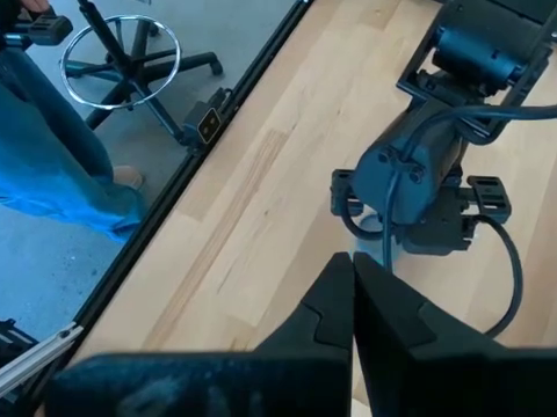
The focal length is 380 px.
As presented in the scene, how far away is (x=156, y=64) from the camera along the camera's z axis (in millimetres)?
1600

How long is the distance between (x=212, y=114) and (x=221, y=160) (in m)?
0.069

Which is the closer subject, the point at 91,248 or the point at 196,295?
the point at 196,295

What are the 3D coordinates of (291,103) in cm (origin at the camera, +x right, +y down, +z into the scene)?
(2.3, -16.9, 60.2)

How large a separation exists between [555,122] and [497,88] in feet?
1.362

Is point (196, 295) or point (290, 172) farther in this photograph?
point (290, 172)

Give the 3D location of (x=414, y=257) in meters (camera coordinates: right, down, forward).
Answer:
(0.186, 0.067, 0.497)

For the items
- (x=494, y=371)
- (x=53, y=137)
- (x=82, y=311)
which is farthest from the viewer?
(x=53, y=137)

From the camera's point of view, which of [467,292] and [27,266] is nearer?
[467,292]

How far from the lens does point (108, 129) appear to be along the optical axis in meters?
1.617

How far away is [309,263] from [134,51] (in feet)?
4.825

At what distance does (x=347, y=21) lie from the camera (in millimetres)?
655

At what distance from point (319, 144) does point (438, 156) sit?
332mm

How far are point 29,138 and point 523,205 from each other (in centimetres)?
93.2

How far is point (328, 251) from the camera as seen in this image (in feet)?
1.676

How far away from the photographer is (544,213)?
498 mm

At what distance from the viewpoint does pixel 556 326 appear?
0.446 m

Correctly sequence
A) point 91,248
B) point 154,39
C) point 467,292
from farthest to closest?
point 154,39 → point 91,248 → point 467,292

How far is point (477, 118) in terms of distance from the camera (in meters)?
0.247

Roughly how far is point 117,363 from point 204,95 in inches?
66.33

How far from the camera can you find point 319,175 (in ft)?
1.813

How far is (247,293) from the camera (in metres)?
0.503

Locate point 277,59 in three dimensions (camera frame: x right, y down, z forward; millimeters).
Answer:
(0, -254, 638)
